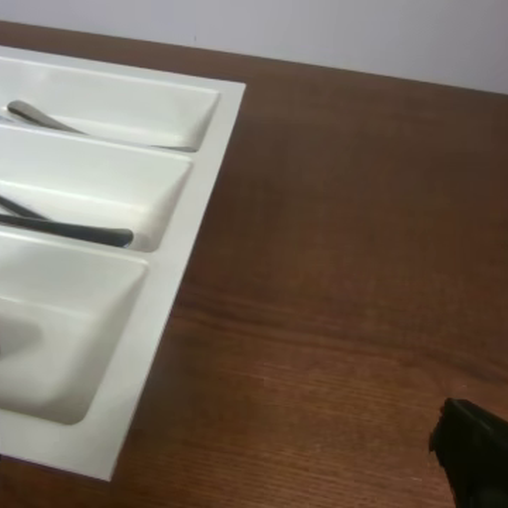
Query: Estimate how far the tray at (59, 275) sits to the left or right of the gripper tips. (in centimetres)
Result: Should be 9 cm to the left.
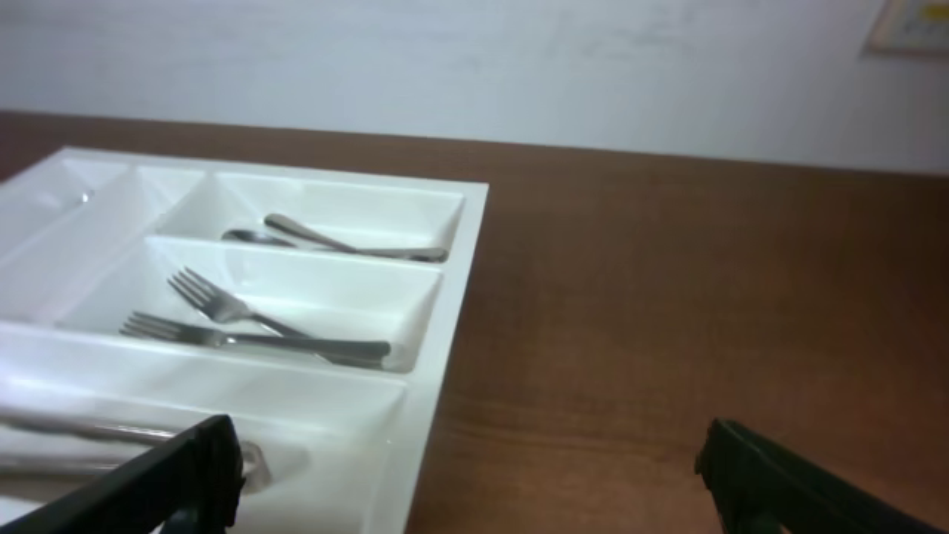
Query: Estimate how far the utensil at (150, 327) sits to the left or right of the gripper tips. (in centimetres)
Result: Should be 24 cm to the left.
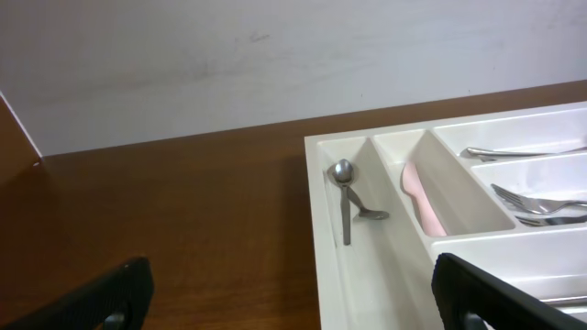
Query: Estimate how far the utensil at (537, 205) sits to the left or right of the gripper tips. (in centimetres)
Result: Should be 27 cm to the right.
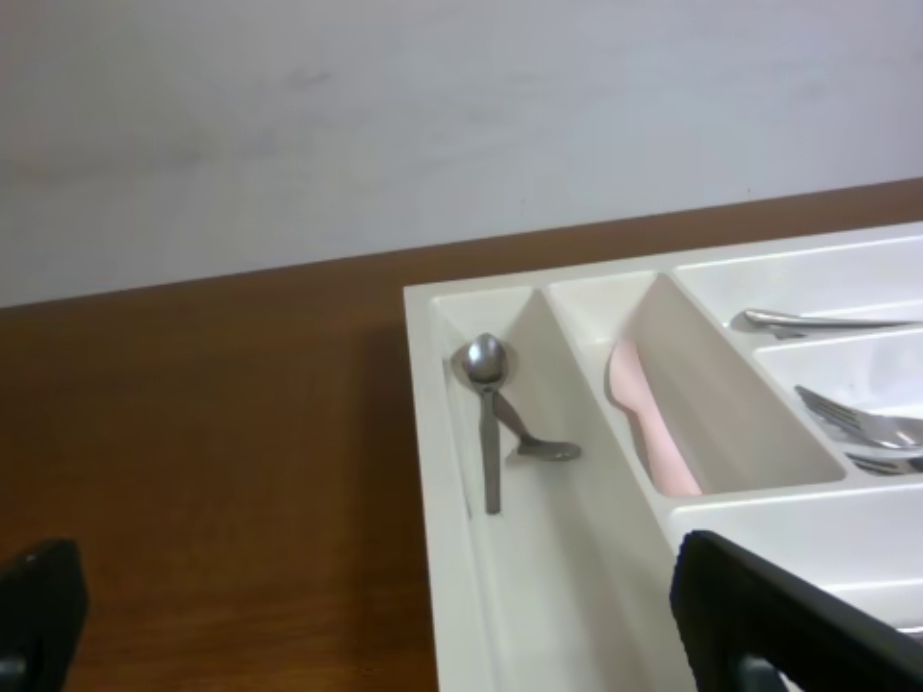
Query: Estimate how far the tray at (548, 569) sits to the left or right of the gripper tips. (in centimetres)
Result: Should be 8 cm to the right.
